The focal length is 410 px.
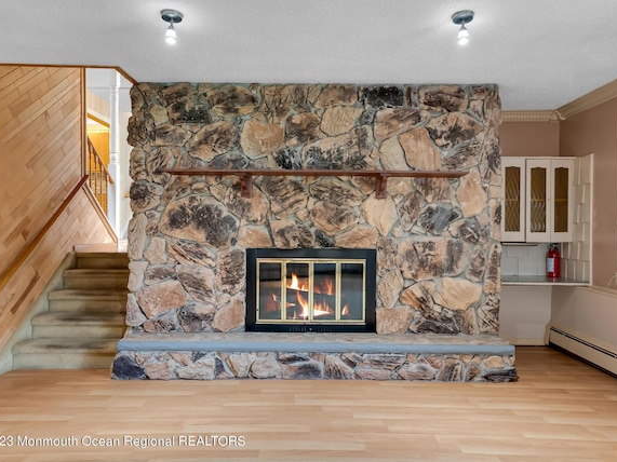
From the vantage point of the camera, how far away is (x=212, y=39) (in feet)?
8.52

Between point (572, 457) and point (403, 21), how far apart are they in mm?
2493

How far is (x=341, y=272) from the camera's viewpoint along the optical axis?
337 cm

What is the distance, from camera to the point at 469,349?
303cm

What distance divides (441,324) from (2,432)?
2951 mm

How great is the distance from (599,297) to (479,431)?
6.45 ft

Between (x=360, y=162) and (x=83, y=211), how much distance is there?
3.39m

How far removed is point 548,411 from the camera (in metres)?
2.59

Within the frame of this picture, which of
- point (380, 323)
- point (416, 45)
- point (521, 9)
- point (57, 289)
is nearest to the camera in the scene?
point (521, 9)

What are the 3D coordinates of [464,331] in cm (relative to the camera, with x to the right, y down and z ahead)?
(125, 81, 327)

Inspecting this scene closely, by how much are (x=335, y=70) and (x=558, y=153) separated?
263cm

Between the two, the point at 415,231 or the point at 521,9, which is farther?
the point at 415,231

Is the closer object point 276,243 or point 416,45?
point 416,45

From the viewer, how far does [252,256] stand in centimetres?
335

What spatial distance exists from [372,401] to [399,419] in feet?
0.94

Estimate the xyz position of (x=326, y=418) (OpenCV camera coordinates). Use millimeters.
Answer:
(111, 1126, 2477)

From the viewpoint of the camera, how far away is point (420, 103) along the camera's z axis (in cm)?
330

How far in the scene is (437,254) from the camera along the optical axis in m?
3.27

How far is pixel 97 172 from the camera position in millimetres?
5905

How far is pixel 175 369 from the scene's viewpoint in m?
3.12

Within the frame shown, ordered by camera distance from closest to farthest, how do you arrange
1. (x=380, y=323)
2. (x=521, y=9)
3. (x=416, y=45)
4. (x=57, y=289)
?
(x=521, y=9), (x=416, y=45), (x=380, y=323), (x=57, y=289)

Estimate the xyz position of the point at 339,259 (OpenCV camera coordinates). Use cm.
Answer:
(25, 23, 333)

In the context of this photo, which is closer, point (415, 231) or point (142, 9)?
point (142, 9)
